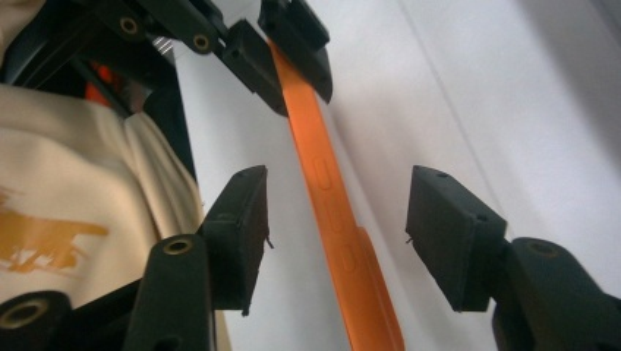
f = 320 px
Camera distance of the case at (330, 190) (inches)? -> 4.2
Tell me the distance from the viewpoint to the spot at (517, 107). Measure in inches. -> 6.7
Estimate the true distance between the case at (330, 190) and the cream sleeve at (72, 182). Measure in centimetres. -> 33.7
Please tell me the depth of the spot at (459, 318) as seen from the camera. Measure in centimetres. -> 17.1
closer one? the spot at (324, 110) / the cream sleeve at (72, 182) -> spot at (324, 110)
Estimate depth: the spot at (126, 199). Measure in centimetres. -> 33.6
